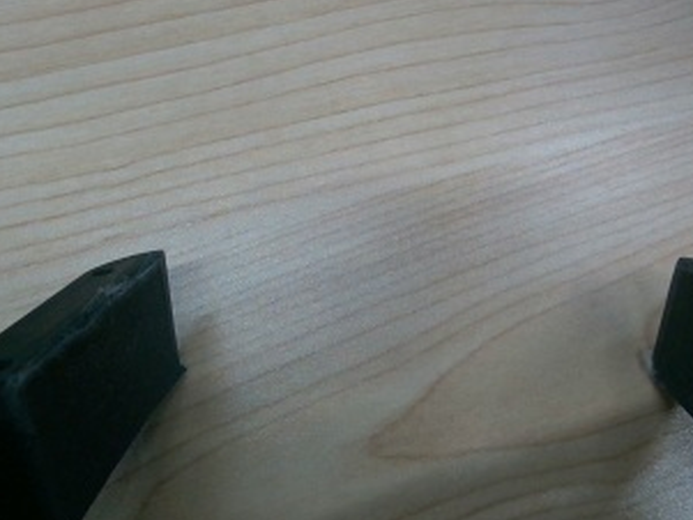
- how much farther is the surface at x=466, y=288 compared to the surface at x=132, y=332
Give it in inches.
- Something like 1.9 inches.
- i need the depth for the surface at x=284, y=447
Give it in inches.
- It's about 4.6 inches away.
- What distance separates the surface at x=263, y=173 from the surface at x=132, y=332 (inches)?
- It's about 2.7 inches.
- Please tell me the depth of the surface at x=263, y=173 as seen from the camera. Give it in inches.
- Around 5.4 inches.
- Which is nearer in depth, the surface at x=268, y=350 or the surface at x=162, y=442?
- The surface at x=162, y=442 is the nearer one.
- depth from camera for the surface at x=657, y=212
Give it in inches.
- Its depth is about 5.3 inches.
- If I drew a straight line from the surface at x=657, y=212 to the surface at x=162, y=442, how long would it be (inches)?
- 5.5 inches or so.
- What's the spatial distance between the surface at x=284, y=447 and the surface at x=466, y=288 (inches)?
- That's roughly 2.3 inches.
